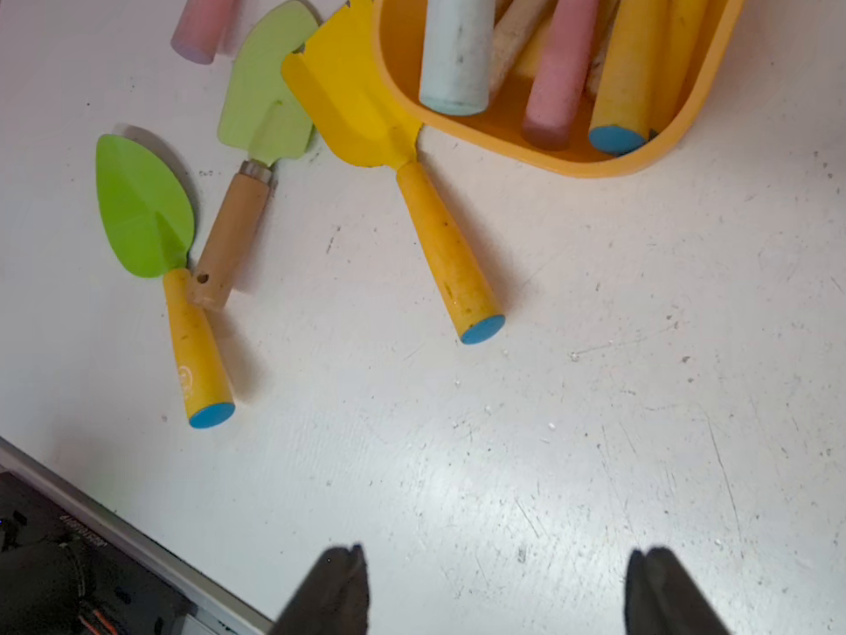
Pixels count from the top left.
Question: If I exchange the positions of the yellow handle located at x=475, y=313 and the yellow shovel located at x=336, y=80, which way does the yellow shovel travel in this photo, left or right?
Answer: right

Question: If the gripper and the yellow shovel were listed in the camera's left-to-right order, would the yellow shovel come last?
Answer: no

